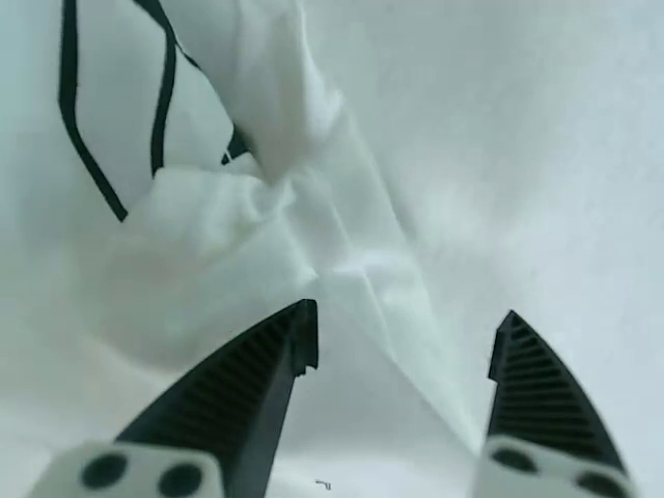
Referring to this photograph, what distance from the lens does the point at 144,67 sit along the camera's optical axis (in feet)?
0.375

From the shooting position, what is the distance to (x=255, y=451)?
0.292 ft

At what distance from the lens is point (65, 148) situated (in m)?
0.120

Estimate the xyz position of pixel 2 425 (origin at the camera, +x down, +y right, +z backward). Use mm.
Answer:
(54, -104, -143)

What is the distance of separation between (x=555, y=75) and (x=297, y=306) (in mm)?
93

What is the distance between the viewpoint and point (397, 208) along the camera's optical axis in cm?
14.0

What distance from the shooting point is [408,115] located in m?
0.129

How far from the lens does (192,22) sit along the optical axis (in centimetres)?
11.1

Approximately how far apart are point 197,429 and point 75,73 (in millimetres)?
88

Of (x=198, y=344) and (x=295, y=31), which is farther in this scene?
(x=198, y=344)

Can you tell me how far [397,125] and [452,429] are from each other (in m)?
0.109

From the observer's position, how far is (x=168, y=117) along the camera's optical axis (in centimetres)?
12.1

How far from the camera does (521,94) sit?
0.128 m

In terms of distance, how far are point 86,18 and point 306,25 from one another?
0.051 meters

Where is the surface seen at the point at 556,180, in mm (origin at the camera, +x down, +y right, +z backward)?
(-21, 64, -139)

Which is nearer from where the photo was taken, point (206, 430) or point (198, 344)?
point (206, 430)

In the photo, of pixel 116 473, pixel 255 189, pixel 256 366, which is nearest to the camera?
pixel 116 473
